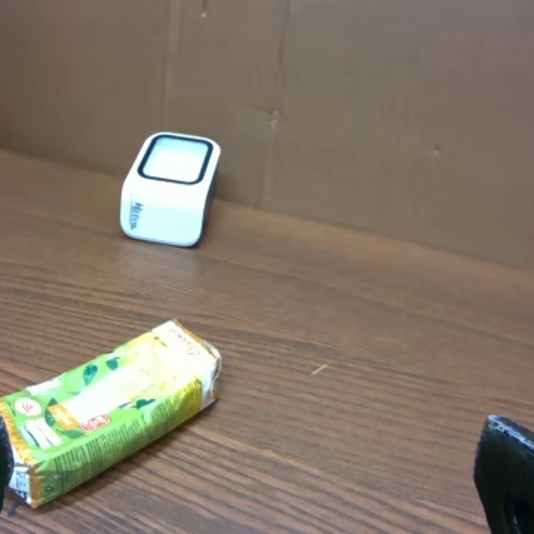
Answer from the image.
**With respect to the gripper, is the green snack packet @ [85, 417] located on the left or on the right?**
Left.

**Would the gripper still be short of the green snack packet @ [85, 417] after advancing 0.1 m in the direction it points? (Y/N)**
Y.

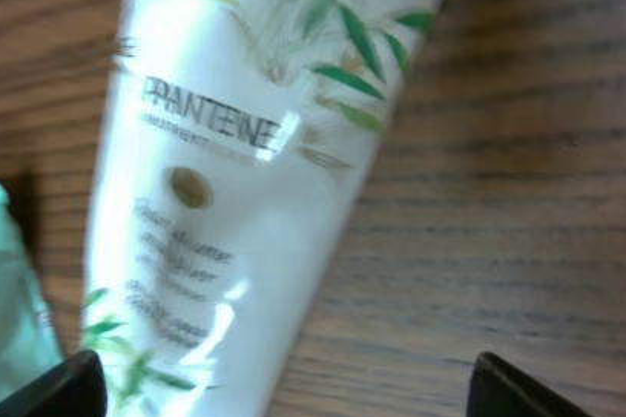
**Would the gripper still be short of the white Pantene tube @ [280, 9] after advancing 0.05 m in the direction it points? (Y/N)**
N.

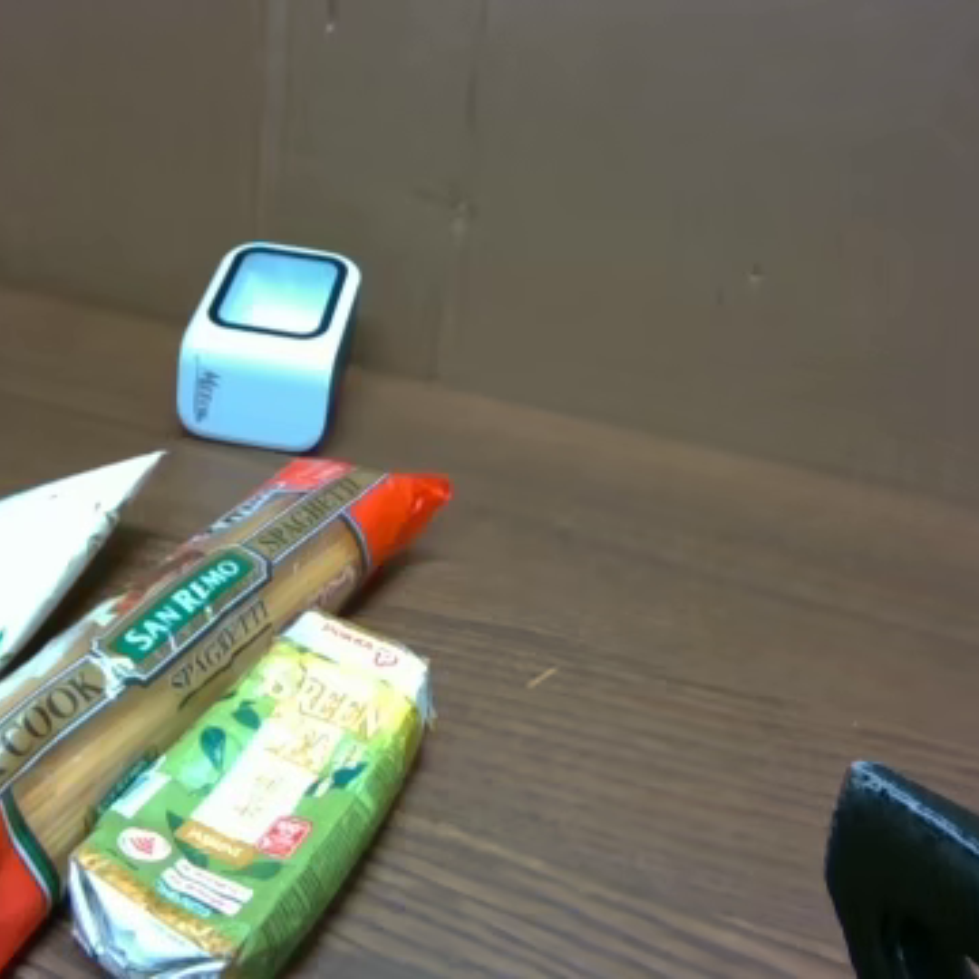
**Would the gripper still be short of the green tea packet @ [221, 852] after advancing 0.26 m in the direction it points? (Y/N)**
N.

